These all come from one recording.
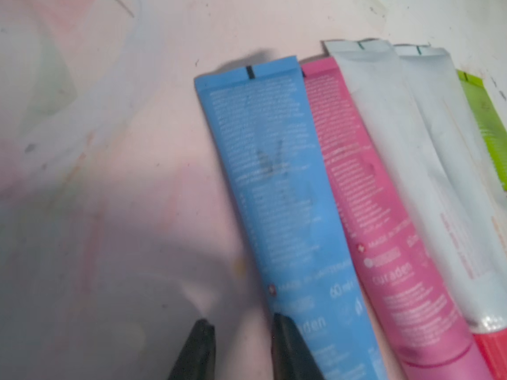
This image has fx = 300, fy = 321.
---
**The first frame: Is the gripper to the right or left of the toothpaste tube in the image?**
Left

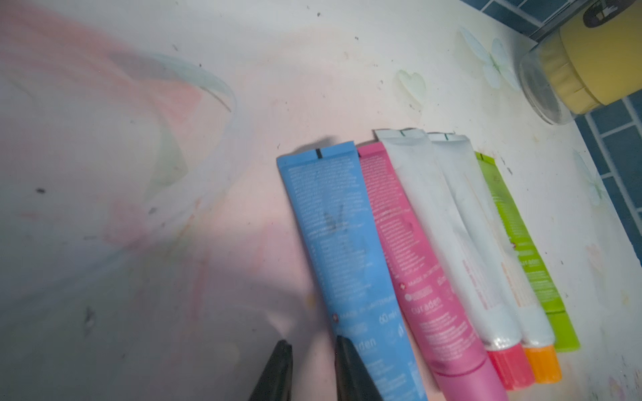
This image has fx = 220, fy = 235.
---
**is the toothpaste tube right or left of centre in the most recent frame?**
Right

